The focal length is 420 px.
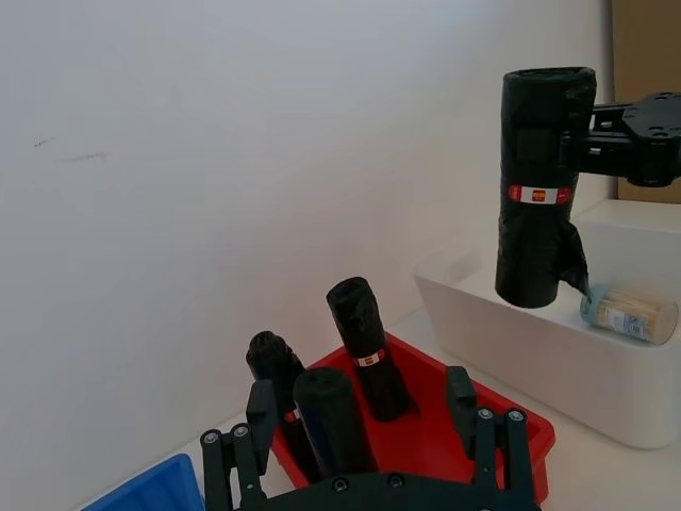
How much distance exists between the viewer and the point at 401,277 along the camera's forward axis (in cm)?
62.7

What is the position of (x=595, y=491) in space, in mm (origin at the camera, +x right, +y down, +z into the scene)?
(201, 192, 330)

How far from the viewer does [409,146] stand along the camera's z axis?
0.590 m

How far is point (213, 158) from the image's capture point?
0.470 meters

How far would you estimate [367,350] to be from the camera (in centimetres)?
40.9

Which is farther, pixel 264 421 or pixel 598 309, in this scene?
pixel 598 309

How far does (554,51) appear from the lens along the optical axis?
26.76 inches

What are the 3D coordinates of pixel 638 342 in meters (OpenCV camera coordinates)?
(0.321, 0.100, 0.449)

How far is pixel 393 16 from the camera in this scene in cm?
53.8

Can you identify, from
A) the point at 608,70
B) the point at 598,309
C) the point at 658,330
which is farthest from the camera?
the point at 608,70

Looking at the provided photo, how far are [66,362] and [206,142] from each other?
27.5cm

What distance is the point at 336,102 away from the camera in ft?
1.731

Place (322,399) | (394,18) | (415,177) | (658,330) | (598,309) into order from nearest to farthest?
(322,399), (658,330), (598,309), (394,18), (415,177)

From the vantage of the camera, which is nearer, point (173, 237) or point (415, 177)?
point (173, 237)

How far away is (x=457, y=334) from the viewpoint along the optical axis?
1.597 feet

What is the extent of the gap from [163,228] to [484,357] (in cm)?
37.9

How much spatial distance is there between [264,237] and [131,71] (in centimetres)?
22.3

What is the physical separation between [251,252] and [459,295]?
246mm

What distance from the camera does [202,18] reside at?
439mm

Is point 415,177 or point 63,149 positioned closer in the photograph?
point 63,149

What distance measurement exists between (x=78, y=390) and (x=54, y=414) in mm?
32

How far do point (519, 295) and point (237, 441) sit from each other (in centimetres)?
22.3

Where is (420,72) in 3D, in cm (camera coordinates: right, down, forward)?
(10.8, -24.2, 57.4)
